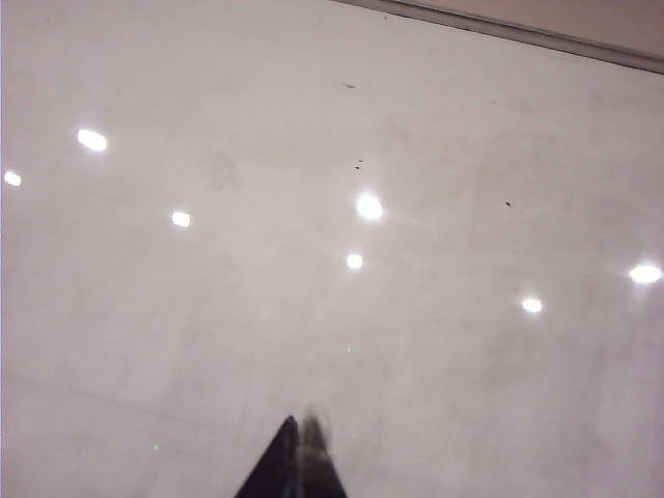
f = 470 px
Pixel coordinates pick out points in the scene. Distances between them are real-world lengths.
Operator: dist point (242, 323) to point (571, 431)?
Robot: 26.0 cm
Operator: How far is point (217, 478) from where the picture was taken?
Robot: 33.8 cm
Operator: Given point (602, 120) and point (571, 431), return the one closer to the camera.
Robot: point (571, 431)
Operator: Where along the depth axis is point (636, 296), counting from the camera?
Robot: 37.9 cm
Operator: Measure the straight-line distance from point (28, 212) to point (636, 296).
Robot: 48.6 cm
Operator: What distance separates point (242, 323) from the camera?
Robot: 36.2 cm
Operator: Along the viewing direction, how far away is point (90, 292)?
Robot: 36.2 cm
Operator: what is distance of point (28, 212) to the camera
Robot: 37.2 cm
